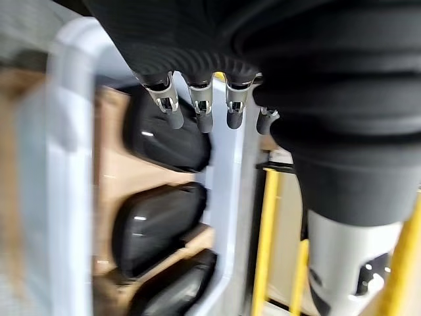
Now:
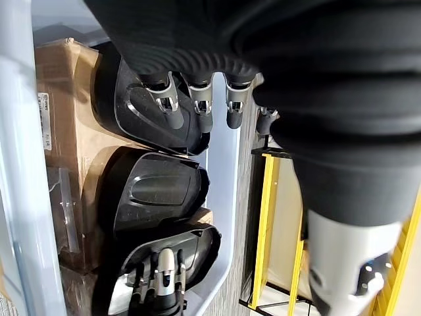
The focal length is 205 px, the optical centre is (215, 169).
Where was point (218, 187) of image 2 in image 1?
[219, 200]
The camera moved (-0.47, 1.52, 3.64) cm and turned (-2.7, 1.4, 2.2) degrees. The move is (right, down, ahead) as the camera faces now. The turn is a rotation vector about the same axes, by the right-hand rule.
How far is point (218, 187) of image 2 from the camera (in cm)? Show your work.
Match in image 1: (219, 200)
Lens distortion: small
With the camera's turn undone = (219, 200) rotated by (2.7, -1.4, -2.2) degrees = (215, 190)
Shift in x = 215 − 218 = -3 px, too small to triangulate
Estimated depth ≈ 49.2 cm
